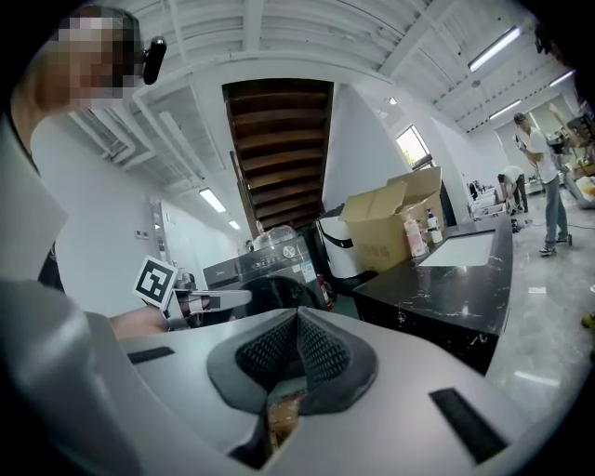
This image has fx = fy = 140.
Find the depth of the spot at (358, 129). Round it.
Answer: around 130cm
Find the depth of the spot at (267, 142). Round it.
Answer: around 145cm
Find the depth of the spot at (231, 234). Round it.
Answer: around 472cm
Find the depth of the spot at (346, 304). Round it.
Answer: around 141cm
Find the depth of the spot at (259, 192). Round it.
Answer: around 202cm
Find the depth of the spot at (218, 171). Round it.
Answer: around 217cm
